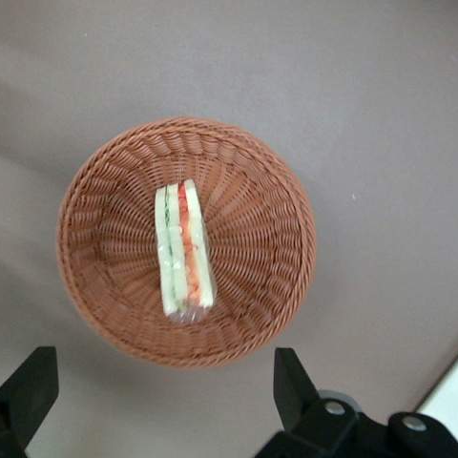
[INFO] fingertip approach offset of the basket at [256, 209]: 29.0 cm
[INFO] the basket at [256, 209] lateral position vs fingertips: 8.6 cm right
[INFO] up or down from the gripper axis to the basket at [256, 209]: up
